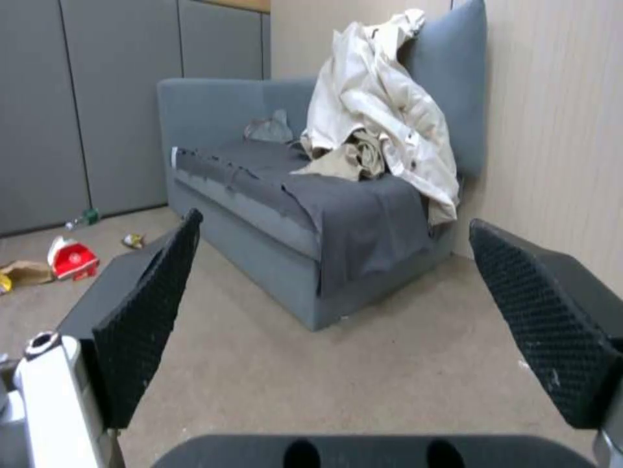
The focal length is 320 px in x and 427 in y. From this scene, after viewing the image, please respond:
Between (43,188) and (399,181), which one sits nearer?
(399,181)

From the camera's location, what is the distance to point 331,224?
761mm

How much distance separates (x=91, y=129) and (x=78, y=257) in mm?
615

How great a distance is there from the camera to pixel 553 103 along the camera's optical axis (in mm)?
951

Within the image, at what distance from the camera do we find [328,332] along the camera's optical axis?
2.804ft

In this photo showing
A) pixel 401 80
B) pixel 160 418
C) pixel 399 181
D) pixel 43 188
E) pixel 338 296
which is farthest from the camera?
pixel 43 188

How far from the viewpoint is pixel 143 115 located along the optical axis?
1647 mm

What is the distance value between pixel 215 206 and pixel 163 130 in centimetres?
62.8

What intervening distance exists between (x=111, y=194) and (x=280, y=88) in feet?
3.214

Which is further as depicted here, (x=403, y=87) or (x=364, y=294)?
(x=403, y=87)

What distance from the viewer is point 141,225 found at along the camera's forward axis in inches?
62.19

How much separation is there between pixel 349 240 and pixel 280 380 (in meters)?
0.300

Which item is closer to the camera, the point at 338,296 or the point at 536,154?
the point at 338,296

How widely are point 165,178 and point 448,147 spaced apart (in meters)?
1.487

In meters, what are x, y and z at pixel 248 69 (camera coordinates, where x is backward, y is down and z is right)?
(-1.927, -0.757, -0.390)

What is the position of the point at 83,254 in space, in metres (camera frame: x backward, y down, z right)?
(-1.180, 0.056, -0.862)

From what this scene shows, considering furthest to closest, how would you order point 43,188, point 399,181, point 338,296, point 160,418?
point 43,188 → point 399,181 → point 338,296 → point 160,418

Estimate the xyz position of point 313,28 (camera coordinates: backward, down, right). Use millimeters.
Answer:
(-1688, -826, 6)

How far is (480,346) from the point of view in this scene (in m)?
0.802

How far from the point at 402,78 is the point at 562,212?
594 mm

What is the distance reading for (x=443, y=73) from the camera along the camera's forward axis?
106.7cm

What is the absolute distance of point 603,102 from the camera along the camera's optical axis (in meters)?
0.871

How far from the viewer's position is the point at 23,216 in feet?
4.750
